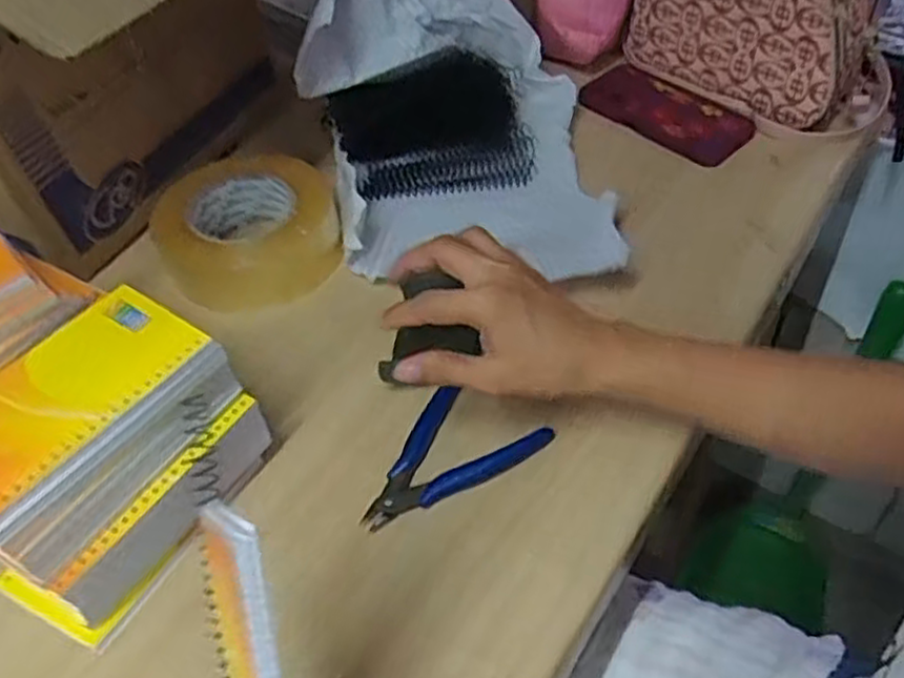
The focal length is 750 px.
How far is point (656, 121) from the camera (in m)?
0.72
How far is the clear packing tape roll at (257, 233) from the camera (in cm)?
58.3
